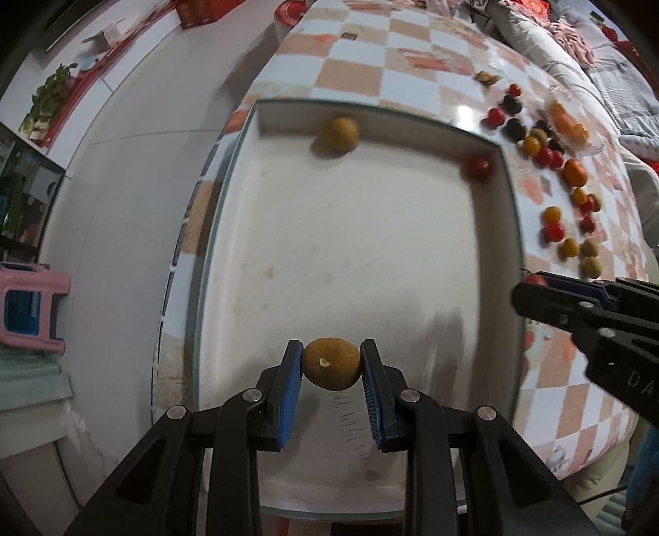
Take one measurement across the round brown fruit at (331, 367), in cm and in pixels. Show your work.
Real size ≈ 2.4 cm
Edge pixels: (331, 337), (331, 391)
Size in pixels = 391 - 337 = 54 px
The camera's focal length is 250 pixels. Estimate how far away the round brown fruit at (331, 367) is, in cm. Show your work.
Depth = focal length * real size / size in pixels = 250 * 2.4 / 54 = 11.1 cm
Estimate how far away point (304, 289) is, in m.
0.167
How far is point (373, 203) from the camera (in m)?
0.180
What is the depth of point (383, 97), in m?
0.203
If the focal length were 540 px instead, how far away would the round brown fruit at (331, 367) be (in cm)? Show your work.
Depth = focal length * real size / size in pixels = 540 * 2.4 / 54 = 24.0 cm
